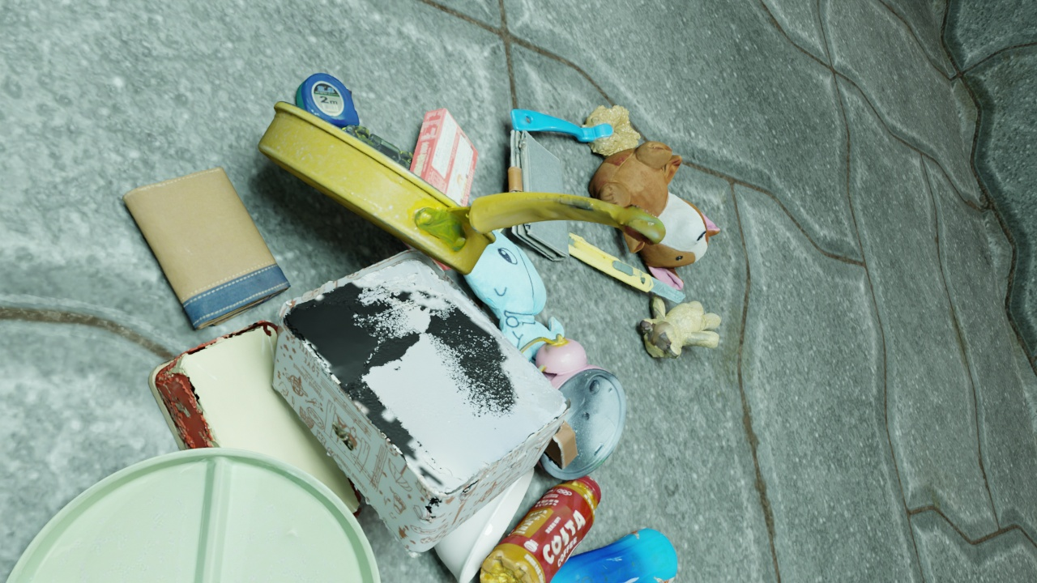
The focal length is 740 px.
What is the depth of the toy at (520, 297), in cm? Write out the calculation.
Opposite edges: (493, 231), (564, 329)
Actual size ≈ 12.7 cm
Size in the image = √((564 − 493)² + (329 − 231)²) = 121 px
Depth = focal length × actual size ÷ size in the image = 740 × 12.7 ÷ 121 = 77.7 cm
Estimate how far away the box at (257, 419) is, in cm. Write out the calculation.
Opposite edges: (259, 320), (352, 512)
Actual size ≈ 15.7 cm
Size in the image = √((352 − 259)² + (512 − 320)²) = 213 px
Depth = focal length × actual size ÷ size in the image = 740 × 15.7 ÷ 213 = 54.5 cm
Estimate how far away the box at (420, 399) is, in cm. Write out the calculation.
Opposite edges: (321, 285), (495, 499)
Actual size ≈ 21.0 cm
Size in the image = √((495 − 321)² + (499 − 285)²) = 276 px
Depth = focal length × actual size ÷ size in the image = 740 × 21.0 ÷ 276 = 56.3 cm
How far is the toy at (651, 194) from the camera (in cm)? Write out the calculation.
Opposite edges: (598, 167), (682, 286)
Actual size ≈ 18.9 cm
Size in the image = √((682 − 598)² + (286 − 167)²) = 146 px
Depth = focal length × actual size ÷ size in the image = 740 × 18.9 ÷ 146 = 95.8 cm
